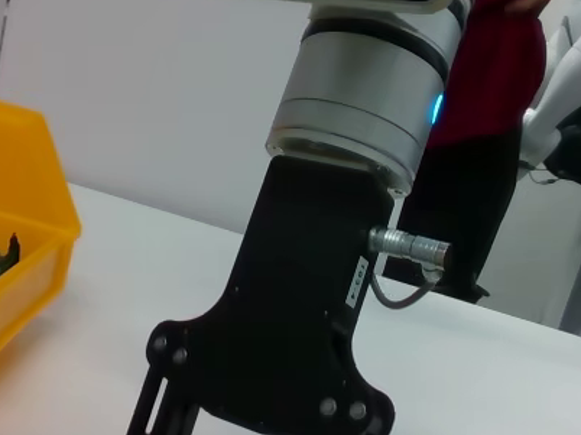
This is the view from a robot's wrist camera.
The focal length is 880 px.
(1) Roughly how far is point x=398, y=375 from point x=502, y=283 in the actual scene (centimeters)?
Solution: About 205.3 centimetres apart.
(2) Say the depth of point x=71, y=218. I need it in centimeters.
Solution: Roughly 49.4 centimetres from the viewpoint.
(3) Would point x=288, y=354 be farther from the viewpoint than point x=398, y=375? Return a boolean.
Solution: False
